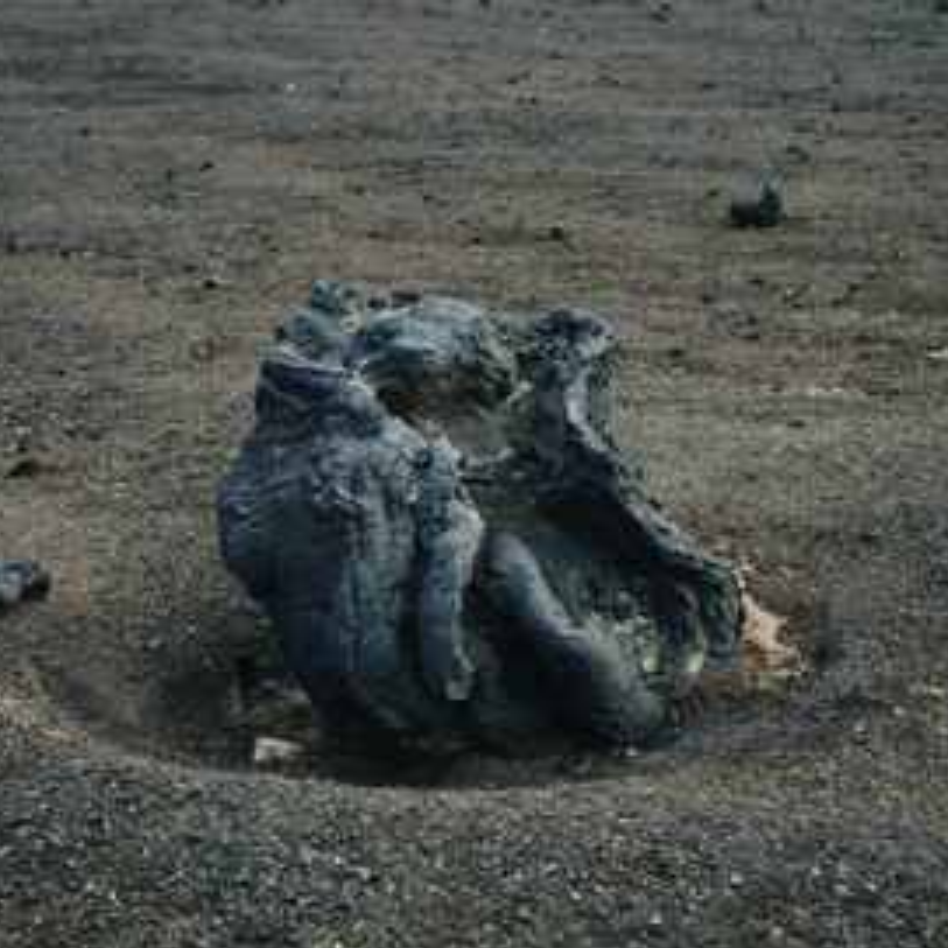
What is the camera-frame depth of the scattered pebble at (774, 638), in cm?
579.7
